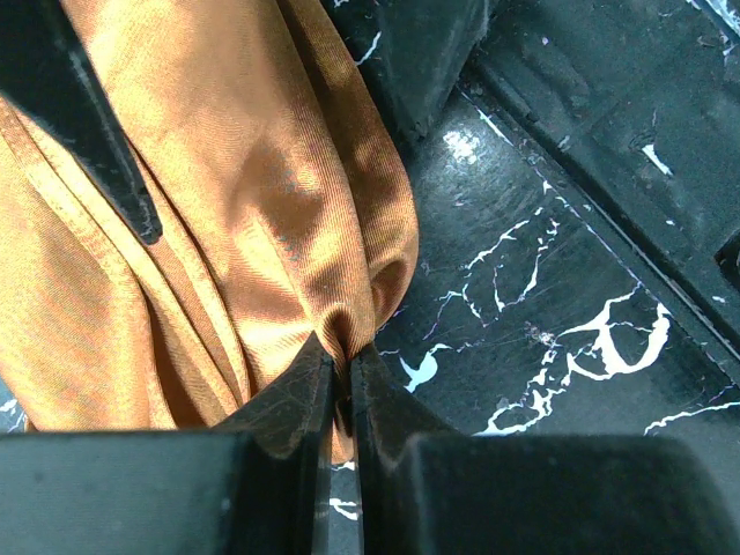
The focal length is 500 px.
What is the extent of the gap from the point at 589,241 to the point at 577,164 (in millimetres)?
26

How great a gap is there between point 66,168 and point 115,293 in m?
0.047

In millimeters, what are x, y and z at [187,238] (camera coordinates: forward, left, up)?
(171, 63, 13)

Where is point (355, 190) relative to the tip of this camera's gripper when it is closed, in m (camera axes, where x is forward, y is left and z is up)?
(0.008, -0.004, 0.046)

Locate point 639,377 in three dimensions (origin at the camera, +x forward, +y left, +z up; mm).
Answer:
(175, -93, -35)

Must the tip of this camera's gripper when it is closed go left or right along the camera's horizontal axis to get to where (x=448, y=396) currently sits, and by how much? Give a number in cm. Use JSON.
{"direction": "right", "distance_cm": 3.6}

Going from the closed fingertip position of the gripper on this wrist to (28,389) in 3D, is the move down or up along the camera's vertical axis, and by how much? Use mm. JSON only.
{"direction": "down", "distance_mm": 20}

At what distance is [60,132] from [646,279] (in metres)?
0.175

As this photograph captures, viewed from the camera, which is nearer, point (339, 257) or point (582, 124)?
point (339, 257)

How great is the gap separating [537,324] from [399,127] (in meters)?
0.082

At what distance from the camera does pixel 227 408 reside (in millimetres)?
169

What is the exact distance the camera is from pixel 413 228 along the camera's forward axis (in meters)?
0.158

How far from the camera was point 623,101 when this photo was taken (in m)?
0.170

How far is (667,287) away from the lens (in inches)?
6.84

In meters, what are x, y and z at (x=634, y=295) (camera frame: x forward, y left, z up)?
(0.173, -0.090, -0.006)

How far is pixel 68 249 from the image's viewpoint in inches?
6.69

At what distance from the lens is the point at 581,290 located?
0.173 meters

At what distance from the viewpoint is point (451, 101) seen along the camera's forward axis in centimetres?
16.9

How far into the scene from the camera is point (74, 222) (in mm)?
170

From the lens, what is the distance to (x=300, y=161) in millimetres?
151

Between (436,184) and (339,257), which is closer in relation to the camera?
(339,257)

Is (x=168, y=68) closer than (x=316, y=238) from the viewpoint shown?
No

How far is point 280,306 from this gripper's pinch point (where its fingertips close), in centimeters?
2.6

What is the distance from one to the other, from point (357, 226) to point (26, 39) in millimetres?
91

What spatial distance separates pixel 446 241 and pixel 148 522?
0.152 meters
